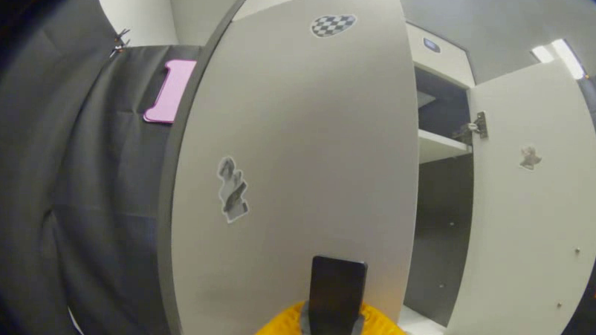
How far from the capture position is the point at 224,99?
176mm

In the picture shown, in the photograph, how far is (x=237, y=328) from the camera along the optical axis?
0.14m

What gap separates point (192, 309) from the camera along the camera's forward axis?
14.6 cm

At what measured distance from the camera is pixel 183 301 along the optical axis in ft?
0.49

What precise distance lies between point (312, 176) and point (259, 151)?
0.136 feet

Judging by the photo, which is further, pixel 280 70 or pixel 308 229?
pixel 280 70

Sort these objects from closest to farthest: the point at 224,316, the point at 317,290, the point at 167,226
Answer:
the point at 317,290 < the point at 224,316 < the point at 167,226

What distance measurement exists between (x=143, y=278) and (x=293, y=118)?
722 millimetres

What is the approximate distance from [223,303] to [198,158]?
0.405 feet

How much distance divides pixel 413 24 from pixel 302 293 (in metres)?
0.38

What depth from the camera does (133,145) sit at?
63.9 centimetres

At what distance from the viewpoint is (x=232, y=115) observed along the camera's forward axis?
17.1 centimetres

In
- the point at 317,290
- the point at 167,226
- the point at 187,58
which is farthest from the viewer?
the point at 187,58

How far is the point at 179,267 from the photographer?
156 millimetres

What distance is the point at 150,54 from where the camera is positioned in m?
0.75

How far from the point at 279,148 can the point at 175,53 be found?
96.7cm

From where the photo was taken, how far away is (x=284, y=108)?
164 millimetres

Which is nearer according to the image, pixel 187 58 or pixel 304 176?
pixel 304 176

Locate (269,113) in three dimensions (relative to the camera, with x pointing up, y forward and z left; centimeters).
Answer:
(4.4, 16.6, 2.1)

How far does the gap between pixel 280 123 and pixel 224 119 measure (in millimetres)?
45

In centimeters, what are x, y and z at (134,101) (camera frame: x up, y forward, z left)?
(28.6, 68.1, 59.6)

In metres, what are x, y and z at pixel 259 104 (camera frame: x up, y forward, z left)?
(0.053, 0.168, 0.029)

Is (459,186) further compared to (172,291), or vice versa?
(459,186)
